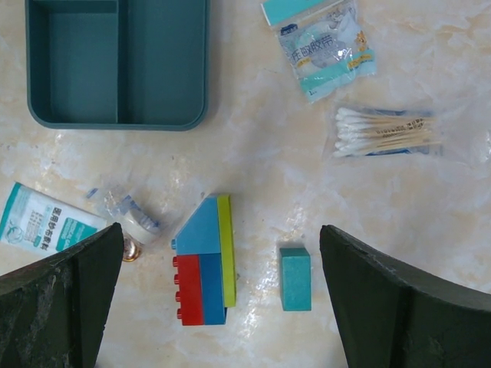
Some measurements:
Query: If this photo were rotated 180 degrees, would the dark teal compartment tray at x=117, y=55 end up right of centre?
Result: yes
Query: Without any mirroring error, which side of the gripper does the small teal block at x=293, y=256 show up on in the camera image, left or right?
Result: right
